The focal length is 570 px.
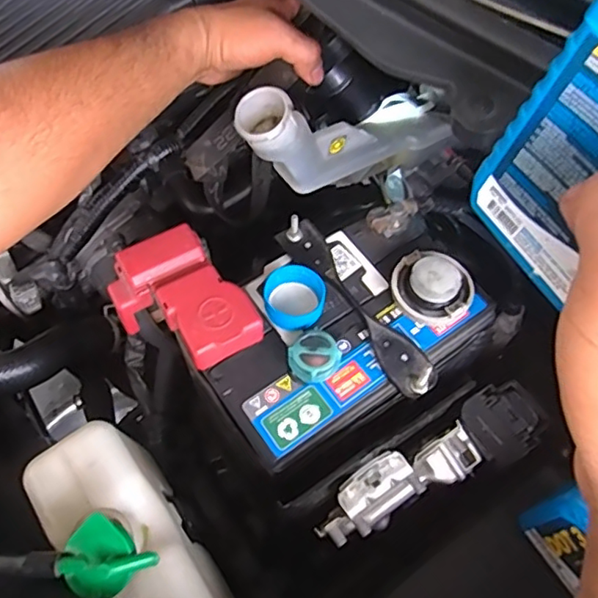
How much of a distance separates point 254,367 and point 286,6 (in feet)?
0.925

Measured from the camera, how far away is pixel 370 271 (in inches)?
16.17

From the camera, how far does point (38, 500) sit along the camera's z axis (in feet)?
1.201

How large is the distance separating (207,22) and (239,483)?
0.390 m

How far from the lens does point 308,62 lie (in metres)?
0.416

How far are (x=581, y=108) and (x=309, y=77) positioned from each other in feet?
0.940

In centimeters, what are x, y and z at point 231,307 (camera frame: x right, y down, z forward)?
(-4.2, 0.5, 35.1)

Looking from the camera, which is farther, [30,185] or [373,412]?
[373,412]

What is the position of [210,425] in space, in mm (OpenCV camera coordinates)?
(-83, 118, 534)

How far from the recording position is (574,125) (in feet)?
0.608

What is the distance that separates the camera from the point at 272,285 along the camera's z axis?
0.391 metres

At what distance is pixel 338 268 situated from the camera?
1.344 ft

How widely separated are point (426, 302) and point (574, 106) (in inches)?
8.43

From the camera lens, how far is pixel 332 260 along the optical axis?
41.1 cm

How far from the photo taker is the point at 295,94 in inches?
20.60

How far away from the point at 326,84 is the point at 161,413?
1.051 ft

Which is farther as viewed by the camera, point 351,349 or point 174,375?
point 174,375

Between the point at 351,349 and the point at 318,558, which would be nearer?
the point at 351,349

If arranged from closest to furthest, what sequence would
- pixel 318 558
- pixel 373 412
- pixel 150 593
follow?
pixel 150 593 < pixel 373 412 < pixel 318 558

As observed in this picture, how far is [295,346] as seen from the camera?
1.201 ft

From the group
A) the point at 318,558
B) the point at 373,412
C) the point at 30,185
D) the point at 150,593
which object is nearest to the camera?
the point at 30,185

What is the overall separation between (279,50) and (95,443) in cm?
30.5

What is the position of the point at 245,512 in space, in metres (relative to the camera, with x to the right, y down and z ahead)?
(-0.049, 0.191, 0.518)
